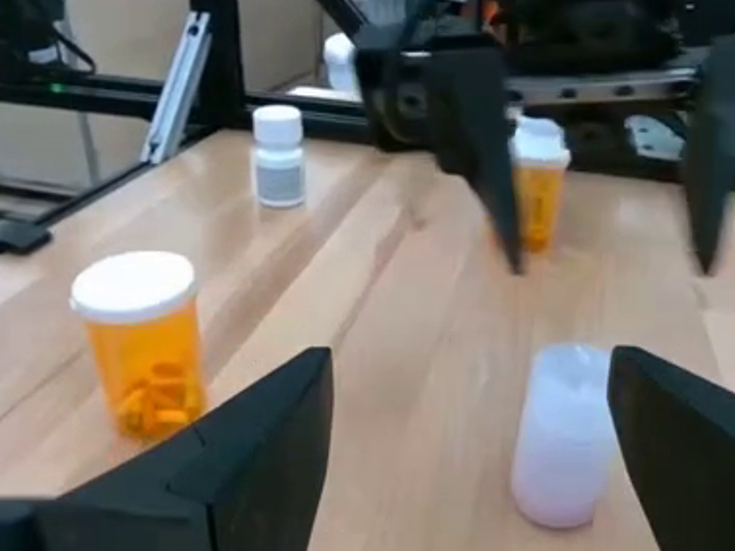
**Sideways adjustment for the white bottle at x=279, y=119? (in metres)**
Left by 0.102 metres.

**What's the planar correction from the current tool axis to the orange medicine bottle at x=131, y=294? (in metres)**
Left by 0.114 metres, then down by 0.036 metres.

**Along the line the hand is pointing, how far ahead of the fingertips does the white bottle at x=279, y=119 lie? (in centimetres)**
Roughly 34.2 centimetres.

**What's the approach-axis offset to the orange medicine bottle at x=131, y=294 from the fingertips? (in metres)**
Roughly 0.116 metres.

